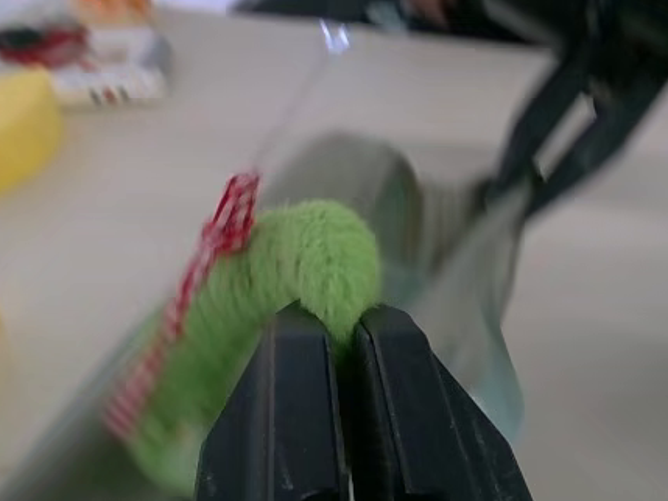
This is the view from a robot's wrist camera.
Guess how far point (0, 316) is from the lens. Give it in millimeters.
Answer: 359mm
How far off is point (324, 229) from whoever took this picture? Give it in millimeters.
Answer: 98mm
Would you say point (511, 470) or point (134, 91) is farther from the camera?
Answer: point (134, 91)
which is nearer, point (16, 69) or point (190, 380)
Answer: point (190, 380)
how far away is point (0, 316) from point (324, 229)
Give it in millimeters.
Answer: 335mm
